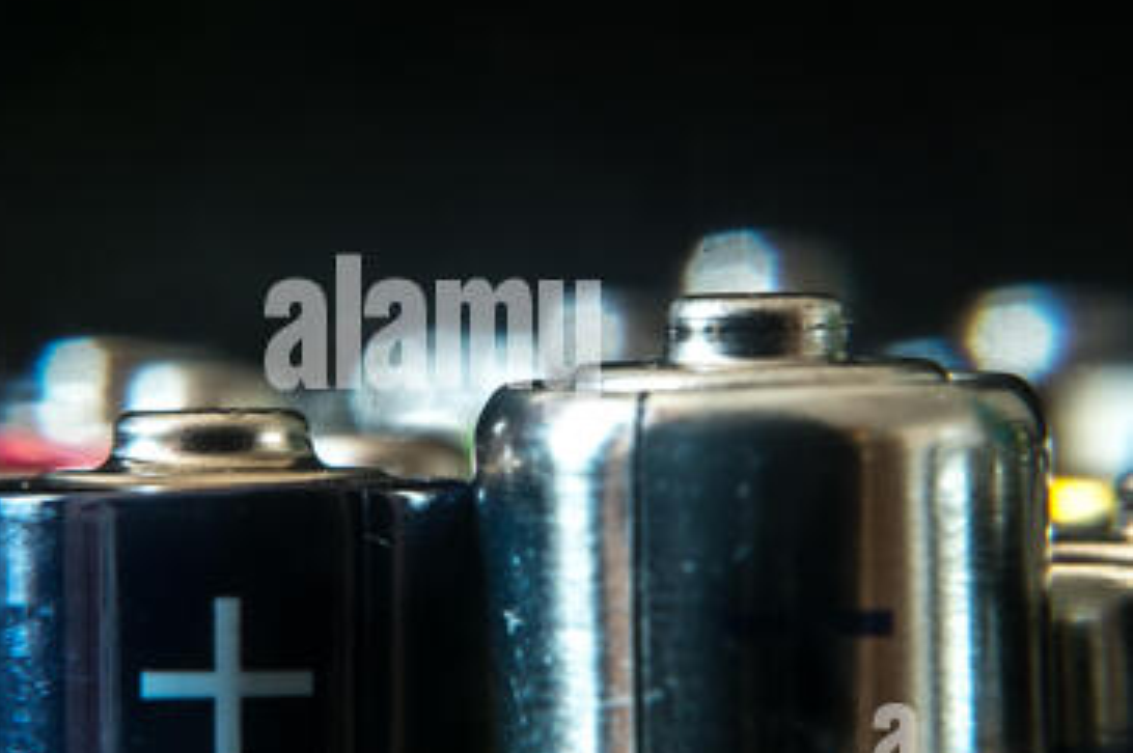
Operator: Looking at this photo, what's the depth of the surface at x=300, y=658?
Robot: 74 mm
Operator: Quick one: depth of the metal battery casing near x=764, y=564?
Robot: 71 mm
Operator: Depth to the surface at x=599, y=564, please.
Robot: 72 mm
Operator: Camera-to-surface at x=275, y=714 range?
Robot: 74 mm
